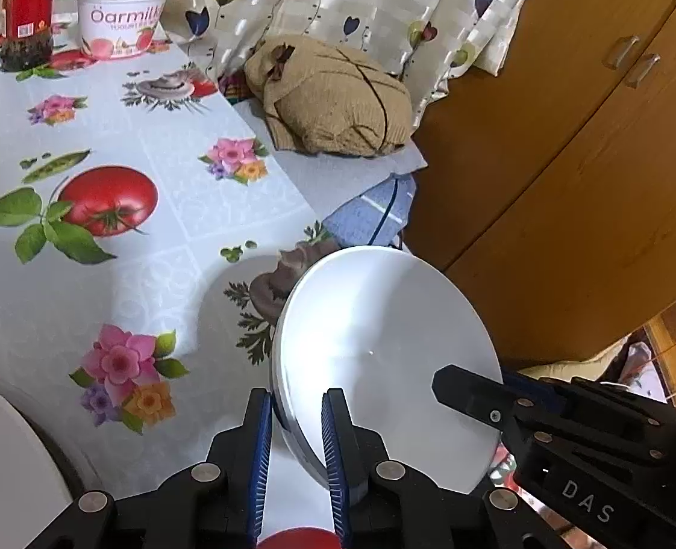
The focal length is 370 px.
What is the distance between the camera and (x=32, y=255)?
0.158 m

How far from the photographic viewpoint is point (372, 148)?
1.848ft

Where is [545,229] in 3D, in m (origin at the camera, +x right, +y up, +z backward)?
(0.469, 0.110, -0.738)

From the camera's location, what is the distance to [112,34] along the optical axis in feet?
0.905

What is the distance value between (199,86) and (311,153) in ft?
0.885

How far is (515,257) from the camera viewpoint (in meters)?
0.814

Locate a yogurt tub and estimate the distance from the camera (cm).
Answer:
[124, 17], 26.6 cm

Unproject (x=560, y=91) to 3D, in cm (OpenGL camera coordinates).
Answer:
(47.5, 38.8, -60.8)

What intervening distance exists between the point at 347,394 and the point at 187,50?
0.541m

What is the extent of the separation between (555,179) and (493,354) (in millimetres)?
699

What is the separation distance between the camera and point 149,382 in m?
0.156

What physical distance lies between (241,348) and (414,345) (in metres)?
0.090

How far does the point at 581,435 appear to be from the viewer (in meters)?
0.099

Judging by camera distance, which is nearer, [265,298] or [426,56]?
[265,298]

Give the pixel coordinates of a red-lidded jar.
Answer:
[28, 11]

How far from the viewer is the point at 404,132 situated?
1.875 feet

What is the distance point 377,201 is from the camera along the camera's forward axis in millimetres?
640

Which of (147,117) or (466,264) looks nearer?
(147,117)

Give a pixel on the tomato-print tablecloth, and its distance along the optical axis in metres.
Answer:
[175,156], 0.250 metres

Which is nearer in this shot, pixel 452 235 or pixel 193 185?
pixel 193 185
